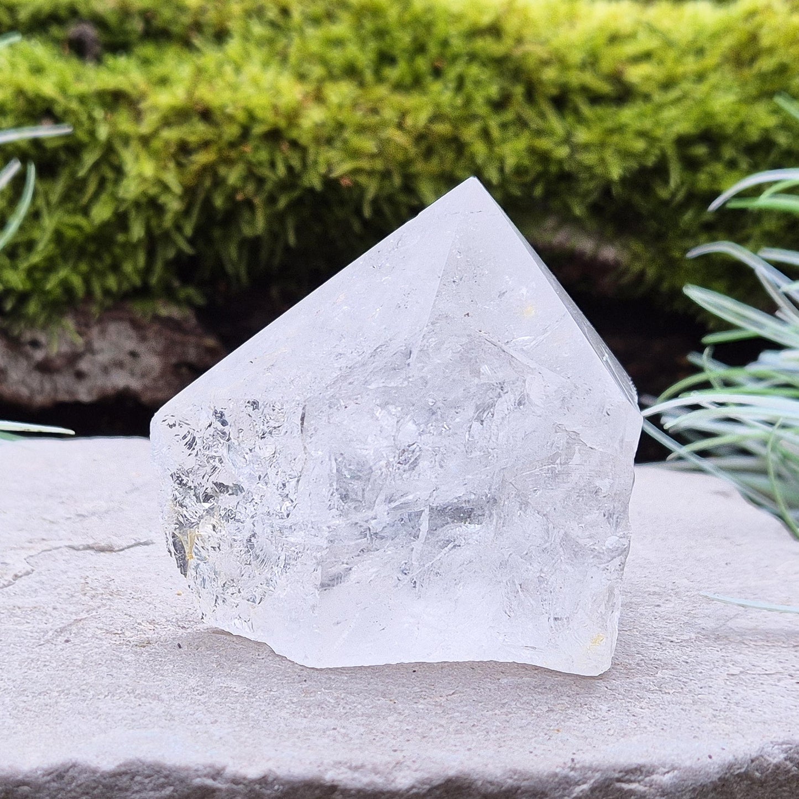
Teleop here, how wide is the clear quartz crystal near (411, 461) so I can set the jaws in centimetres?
6.1 centimetres.
